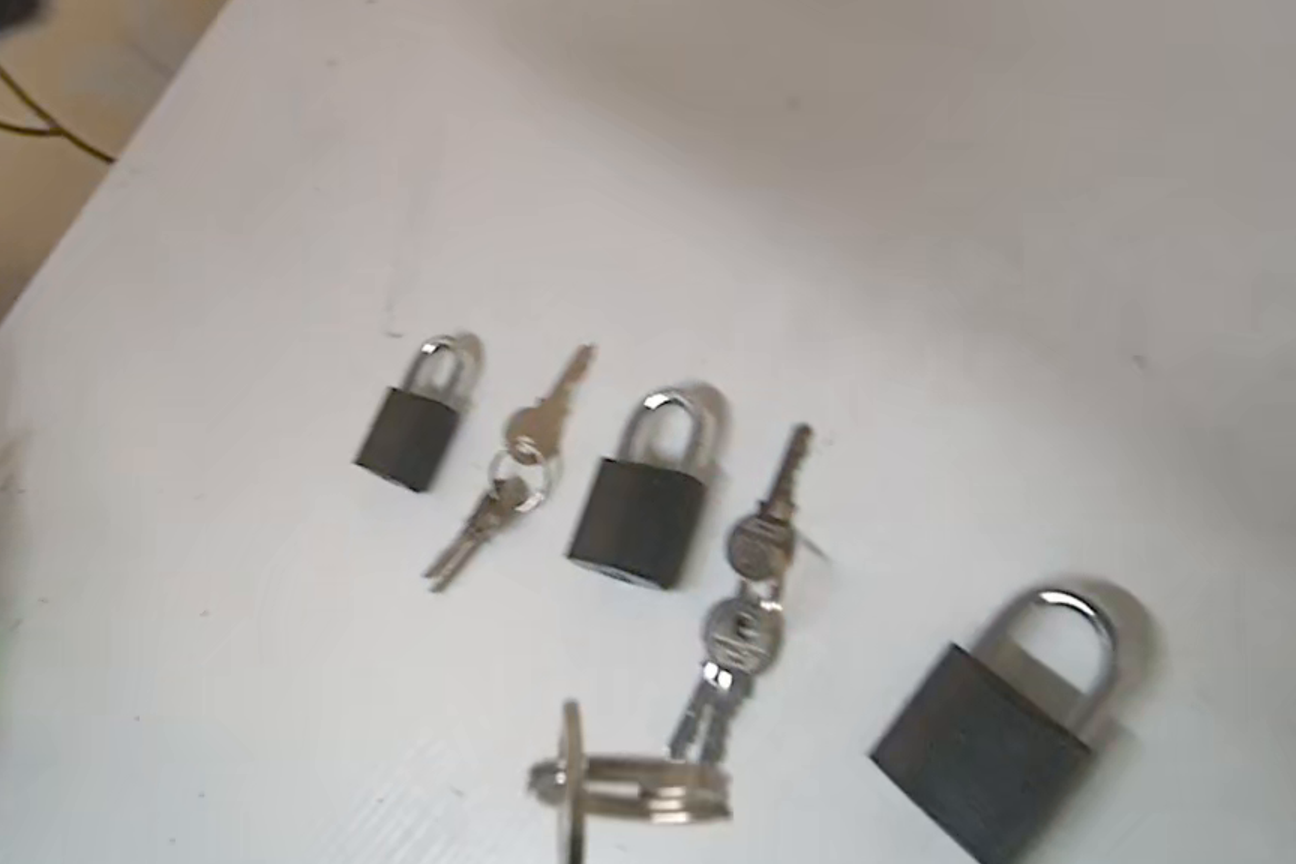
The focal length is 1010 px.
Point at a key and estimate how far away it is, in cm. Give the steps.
Position in the image: (756, 548)
Edges: (745, 581), (810, 428)
Size in pixels = √((810 − 745)² + (581 − 428)²) = 166 px
Physical size ≈ 4.0 cm
Depth = focal length × physical size ÷ size in pixels = 1010 × 4.0 ÷ 166 = 24.3 cm
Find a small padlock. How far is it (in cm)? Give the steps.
Position in the image: (636, 528)
Edges: (619, 577), (685, 389)
Size in pixels = √((685 − 619)² + (577 − 389)²) = 199 px
Physical size ≈ 5.5 cm
Depth = focal length × physical size ÷ size in pixels = 1010 × 5.5 ÷ 199 = 27.9 cm
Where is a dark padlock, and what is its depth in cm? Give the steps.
Position in the image: (416, 422)
Edges: (390, 479), (457, 335)
Size in pixels = √((457 − 390)² + (479 − 335)²) = 159 px
Physical size ≈ 5.3 cm
Depth = focal length × physical size ÷ size in pixels = 1010 × 5.3 ÷ 159 = 33.7 cm
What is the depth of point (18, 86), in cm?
64.5
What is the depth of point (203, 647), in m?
0.37
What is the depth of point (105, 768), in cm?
37.8
